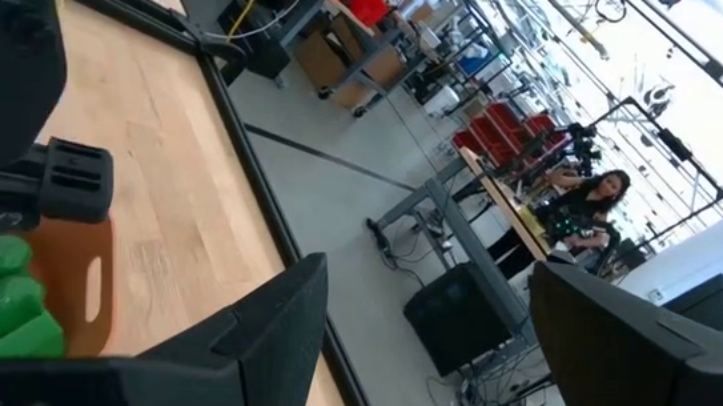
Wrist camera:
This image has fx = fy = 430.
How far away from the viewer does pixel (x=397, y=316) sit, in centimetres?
249.1
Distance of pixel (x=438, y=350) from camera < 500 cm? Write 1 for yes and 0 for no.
1
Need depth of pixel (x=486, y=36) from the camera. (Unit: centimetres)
443.7
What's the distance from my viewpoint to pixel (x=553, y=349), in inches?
3.5
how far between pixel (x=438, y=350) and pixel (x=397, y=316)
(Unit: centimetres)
30.4
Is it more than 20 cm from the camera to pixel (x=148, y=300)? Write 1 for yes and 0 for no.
1
